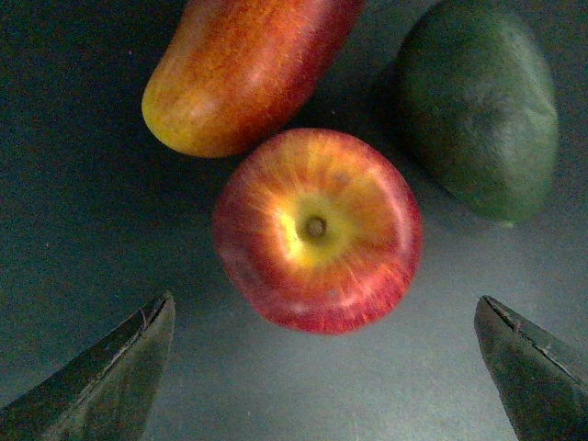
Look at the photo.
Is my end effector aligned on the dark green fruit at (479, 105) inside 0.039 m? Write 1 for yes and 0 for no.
0
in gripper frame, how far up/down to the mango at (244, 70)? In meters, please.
up 0.053 m
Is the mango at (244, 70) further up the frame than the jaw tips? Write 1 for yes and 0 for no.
1
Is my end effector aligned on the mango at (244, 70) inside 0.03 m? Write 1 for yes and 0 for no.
0
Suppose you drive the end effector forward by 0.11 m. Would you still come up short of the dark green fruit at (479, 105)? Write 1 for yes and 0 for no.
0
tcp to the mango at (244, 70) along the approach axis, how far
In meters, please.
0.063 m
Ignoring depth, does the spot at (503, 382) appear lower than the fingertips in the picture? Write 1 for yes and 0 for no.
1
